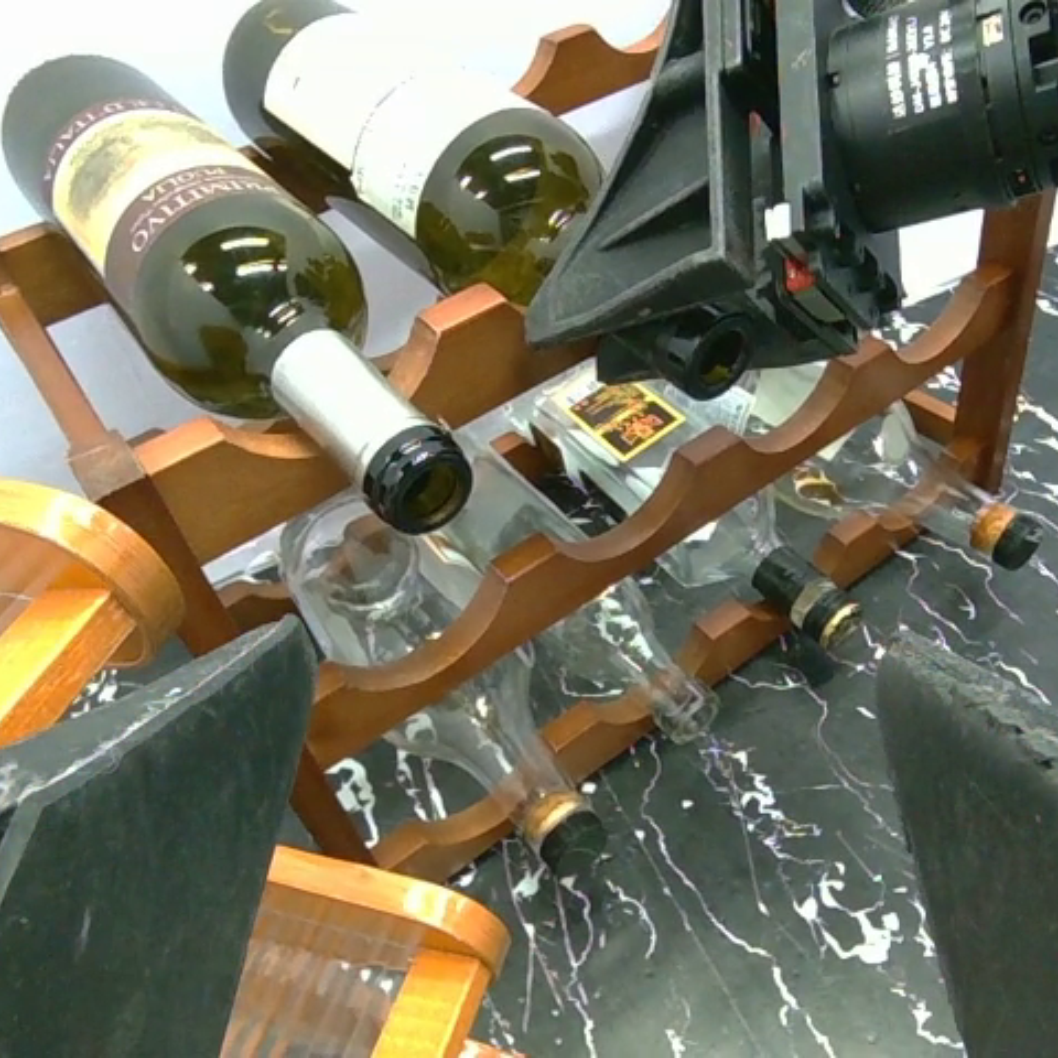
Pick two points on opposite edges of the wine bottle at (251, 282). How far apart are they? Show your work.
True size ≈ 6.9 cm
Endpoints: (161, 373), (315, 218)
Size in pixels = sqrt((315 - 161)^2 + (373 - 218)^2) = 218 px
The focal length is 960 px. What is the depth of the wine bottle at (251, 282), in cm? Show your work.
Depth = focal length * true size / size in pixels = 960 * 6.9 / 218 = 30.4 cm
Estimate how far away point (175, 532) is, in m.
0.264
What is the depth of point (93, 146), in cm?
33.0
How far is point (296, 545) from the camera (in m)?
0.519
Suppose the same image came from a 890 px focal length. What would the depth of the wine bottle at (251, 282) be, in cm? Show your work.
Depth = focal length * true size / size in pixels = 890 * 6.9 / 218 = 28.2 cm
